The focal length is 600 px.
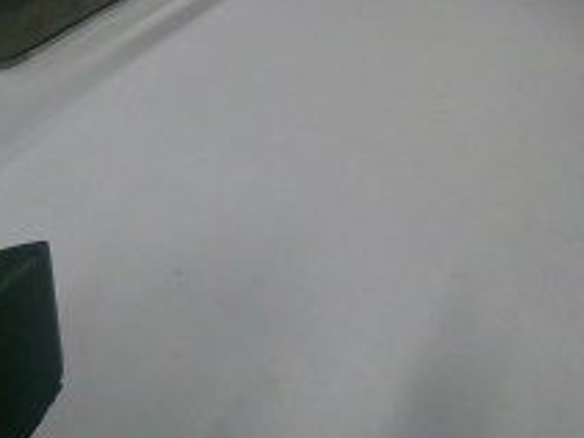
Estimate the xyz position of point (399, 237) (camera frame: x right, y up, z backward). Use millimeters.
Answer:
(32, -5, -180)

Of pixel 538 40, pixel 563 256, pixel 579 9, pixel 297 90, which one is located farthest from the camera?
pixel 579 9

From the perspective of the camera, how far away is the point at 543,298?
0.17 metres

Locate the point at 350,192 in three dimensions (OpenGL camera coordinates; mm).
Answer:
(18, 8, -190)

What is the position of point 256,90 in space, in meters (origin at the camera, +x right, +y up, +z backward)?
(-0.013, 0.046, -0.217)

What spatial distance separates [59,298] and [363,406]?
81mm

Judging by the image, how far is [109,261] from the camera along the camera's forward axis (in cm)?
16.2

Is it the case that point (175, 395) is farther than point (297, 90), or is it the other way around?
point (297, 90)

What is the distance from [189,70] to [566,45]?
0.16 meters

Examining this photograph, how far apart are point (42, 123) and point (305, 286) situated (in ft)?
0.34

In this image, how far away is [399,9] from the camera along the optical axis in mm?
266

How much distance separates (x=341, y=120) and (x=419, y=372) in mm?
96

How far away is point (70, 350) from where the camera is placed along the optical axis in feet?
0.47

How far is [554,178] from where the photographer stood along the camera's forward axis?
8.06 inches

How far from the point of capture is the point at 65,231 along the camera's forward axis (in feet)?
0.55

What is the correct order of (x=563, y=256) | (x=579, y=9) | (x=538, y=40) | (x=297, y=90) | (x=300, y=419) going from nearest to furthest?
(x=300, y=419) < (x=563, y=256) < (x=297, y=90) < (x=538, y=40) < (x=579, y=9)

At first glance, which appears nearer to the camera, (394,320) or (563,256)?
(394,320)

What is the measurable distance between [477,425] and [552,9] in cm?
21.6

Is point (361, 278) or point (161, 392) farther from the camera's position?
point (361, 278)

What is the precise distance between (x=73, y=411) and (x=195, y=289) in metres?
0.04

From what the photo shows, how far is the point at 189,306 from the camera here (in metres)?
0.16

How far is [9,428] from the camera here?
73 millimetres

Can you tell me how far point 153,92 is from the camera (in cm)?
21.0
